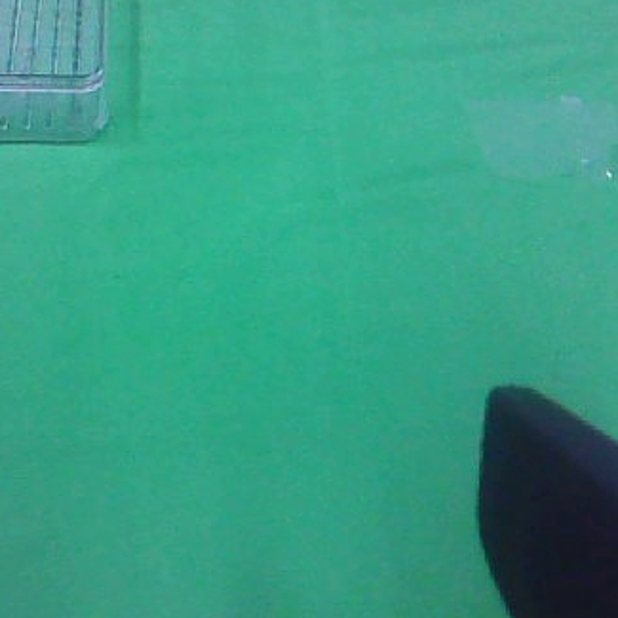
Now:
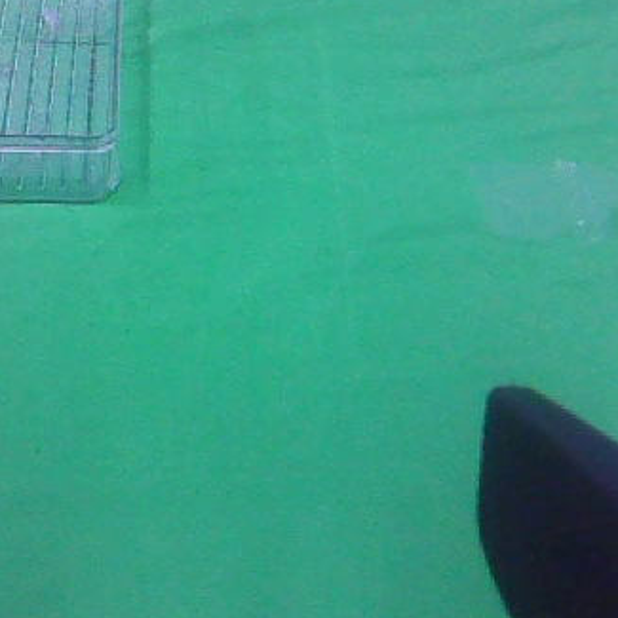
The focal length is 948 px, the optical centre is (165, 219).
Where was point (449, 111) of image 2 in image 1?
[451, 44]
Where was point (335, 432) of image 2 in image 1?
[329, 380]
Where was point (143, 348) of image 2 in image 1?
[133, 296]
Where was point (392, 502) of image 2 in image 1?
[386, 451]
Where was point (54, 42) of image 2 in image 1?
out of view
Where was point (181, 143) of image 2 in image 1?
[172, 80]
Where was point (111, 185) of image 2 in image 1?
[99, 125]
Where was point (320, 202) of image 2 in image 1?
[316, 142]
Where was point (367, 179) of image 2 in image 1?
[365, 118]
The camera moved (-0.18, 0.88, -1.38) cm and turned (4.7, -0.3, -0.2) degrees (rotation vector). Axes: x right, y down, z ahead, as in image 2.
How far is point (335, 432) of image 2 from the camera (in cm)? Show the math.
In image 1: (329, 380)
Lens distortion: small
Corrected for the turn = (329, 380) rotated by (-4.7, 0.3, 0.2) degrees = (336, 462)
Parallax in y = 462 − 432 = 30 px
Pixels from centre = 462 − 219 = 243 px
Depth = (focal length × move down − pixels from centre × move ahead) ÷ parallax = (948 × 0.88 − 243 × (-1.38)) ÷ 30 = (834.24 − (-335.34)) ÷ 30 = 1169.58 ÷ 30 = 39.0 cm
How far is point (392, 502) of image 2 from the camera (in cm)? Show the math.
In image 1: (386, 451)
Lens distortion: small
Corrected for the turn = (386, 451) rotated by (-4.7, 0.3, 0.2) degrees = (396, 536)
Parallax in y = 536 − 502 = 34 px
Pixels from centre = 536 − 219 = 317 px
Depth = (focal length × move down − pixels from centre × move ahead) ÷ parallax = (948 × 0.88 − 317 × (-1.38)) ÷ 34 = (834.24 − (-437.46)) ÷ 34 = 1271.7 ÷ 34 = 37.4 cm
